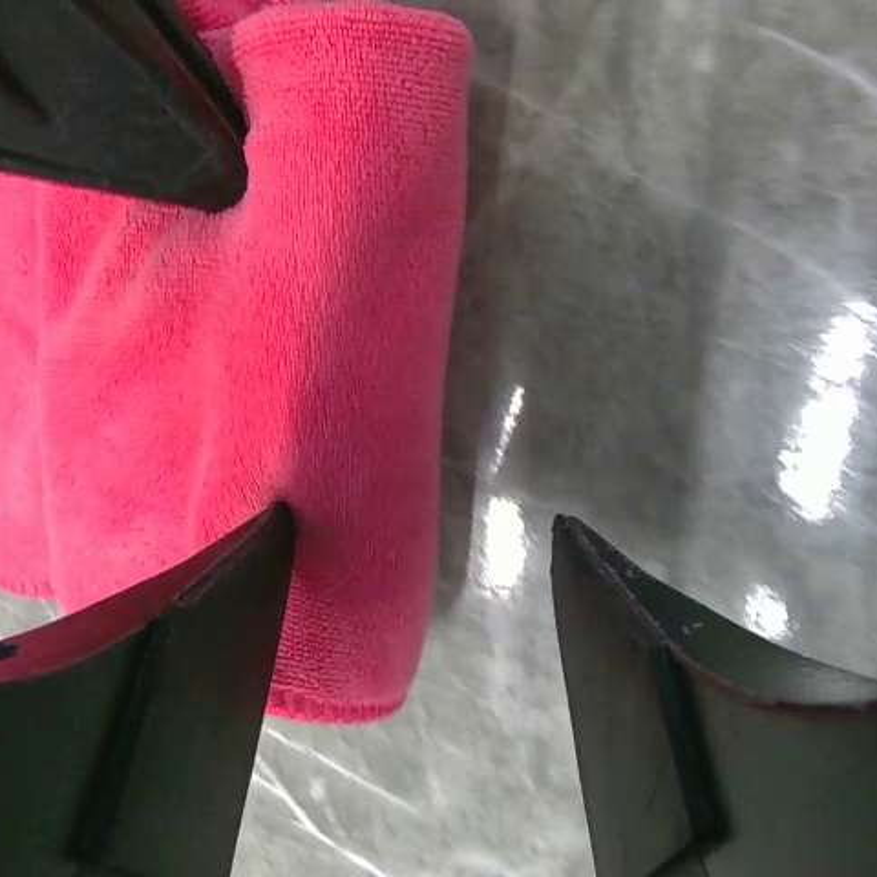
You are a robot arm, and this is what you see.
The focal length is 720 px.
fingertips—the pink towel at (108, 373) distance? Answer: 0.080 metres
